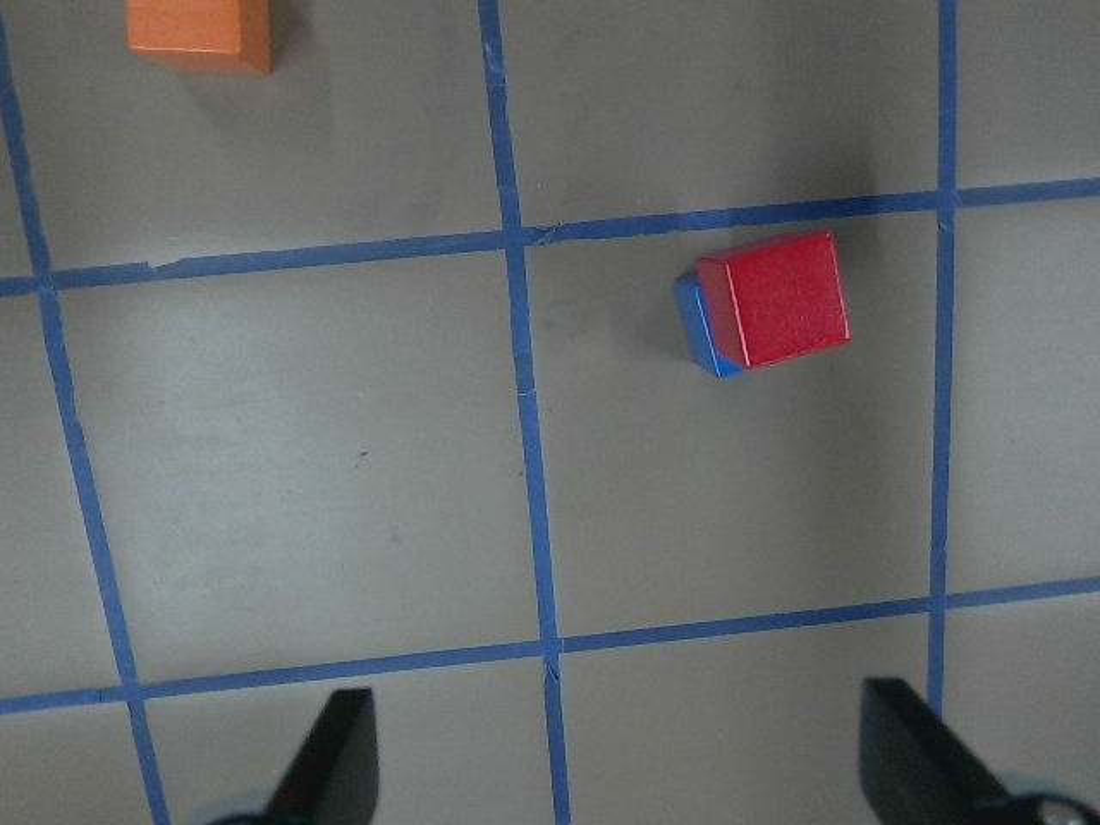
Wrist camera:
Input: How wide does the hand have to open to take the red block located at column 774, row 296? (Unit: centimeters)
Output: The red block located at column 774, row 296: about 5.8 centimeters.
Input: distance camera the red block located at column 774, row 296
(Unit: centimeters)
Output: Its depth is about 35.1 centimeters.
